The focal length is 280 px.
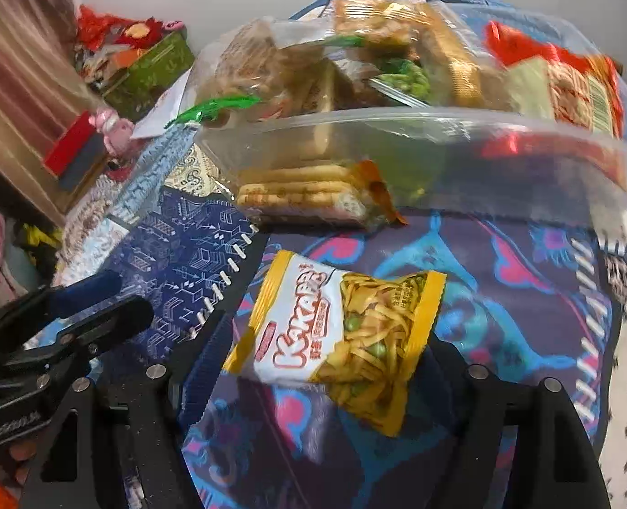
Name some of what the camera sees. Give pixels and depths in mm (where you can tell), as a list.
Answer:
- clear plastic box (412, 127)
- yellow noodle-snack packet (340, 331): 105 mm
- biscuit pack (303, 199): 117 mm
- red box (72, 149)

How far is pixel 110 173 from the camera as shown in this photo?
71.2cm

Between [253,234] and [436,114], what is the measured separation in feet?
0.399

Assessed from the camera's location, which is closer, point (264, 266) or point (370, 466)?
point (370, 466)

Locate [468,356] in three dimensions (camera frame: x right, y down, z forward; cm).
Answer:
(5.9, 3.9, 9.1)

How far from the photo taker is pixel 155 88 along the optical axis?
35.70 inches

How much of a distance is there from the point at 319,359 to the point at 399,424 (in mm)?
40

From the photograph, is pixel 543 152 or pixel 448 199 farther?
pixel 448 199

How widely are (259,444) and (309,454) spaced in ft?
0.075

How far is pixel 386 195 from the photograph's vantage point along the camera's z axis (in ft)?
0.364

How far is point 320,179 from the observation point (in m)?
0.116

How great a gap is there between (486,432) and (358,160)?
103mm

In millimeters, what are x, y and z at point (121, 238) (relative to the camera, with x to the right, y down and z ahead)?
(-204, -15, 248)

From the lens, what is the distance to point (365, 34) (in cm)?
10.6

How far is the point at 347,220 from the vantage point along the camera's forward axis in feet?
0.393

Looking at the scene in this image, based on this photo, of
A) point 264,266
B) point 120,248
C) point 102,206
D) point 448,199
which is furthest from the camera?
point 102,206

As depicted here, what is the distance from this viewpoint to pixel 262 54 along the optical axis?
93mm

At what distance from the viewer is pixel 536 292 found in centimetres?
9.2
